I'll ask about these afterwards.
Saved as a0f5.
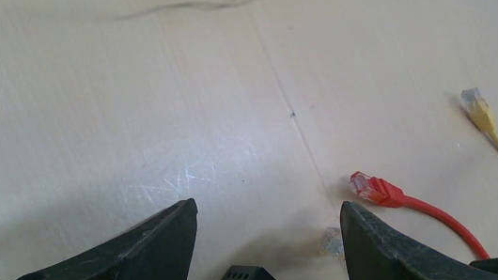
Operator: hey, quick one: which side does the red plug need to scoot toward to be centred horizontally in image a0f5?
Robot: Left
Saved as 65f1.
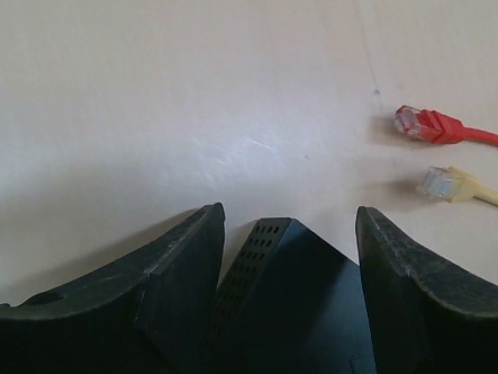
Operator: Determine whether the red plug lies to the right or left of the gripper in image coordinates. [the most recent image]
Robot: Right
